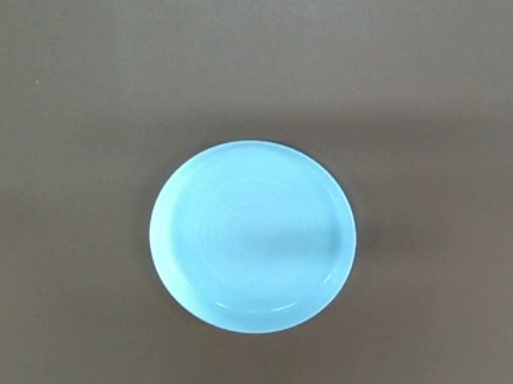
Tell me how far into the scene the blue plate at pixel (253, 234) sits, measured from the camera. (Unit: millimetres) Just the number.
493

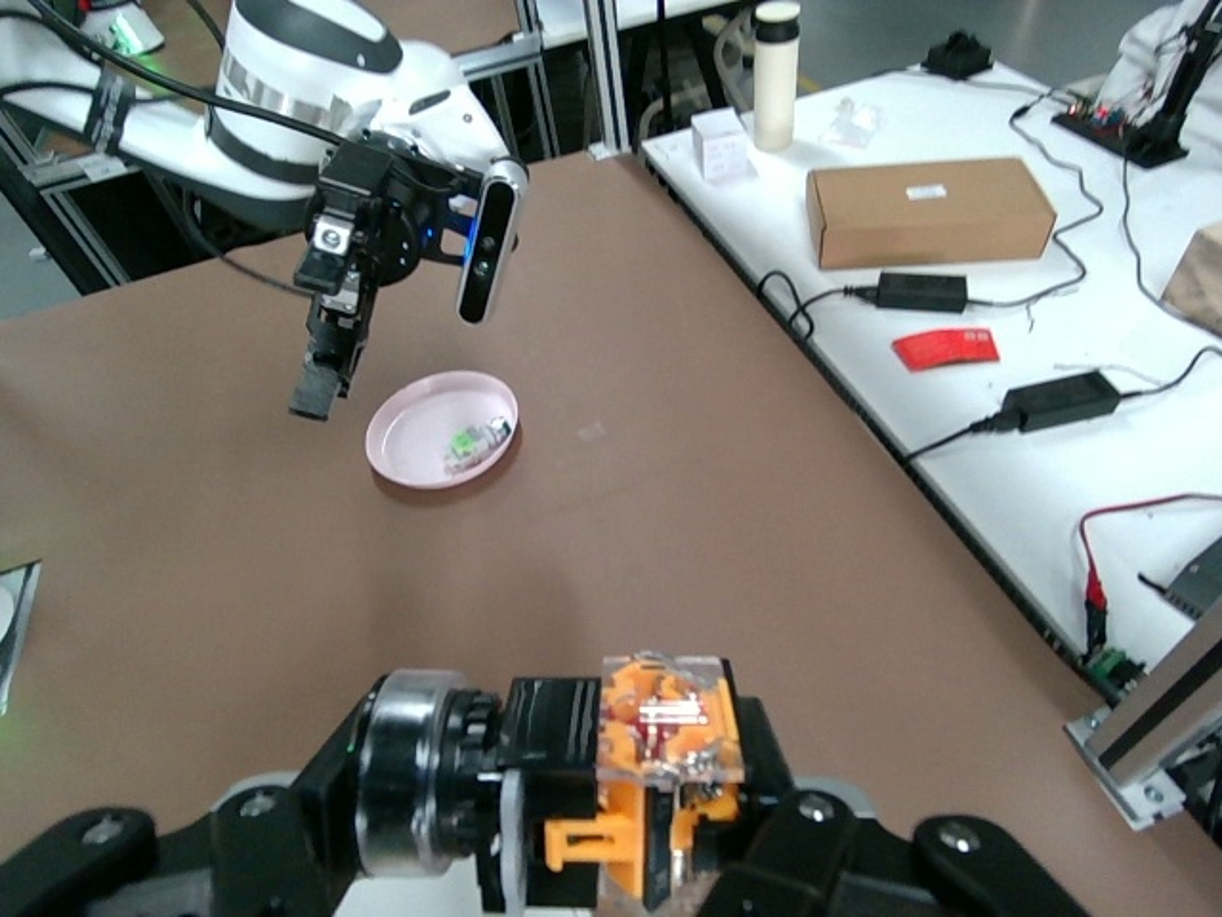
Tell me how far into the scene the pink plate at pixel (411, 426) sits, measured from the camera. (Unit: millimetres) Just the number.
896

